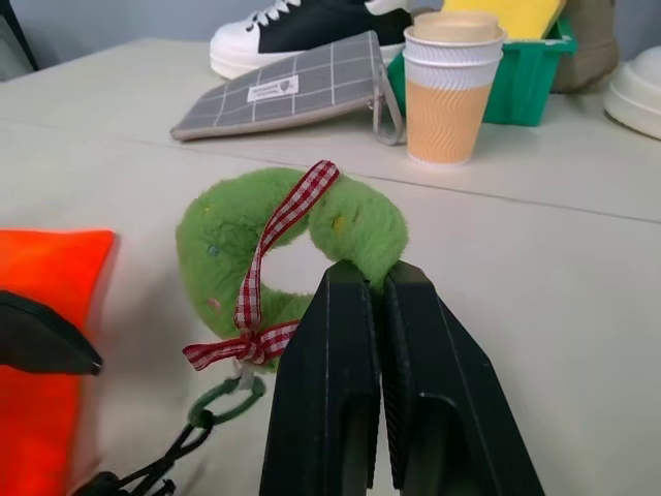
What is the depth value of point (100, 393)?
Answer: 7 inches from the camera.
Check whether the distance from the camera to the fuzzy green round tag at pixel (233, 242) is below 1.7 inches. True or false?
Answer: false
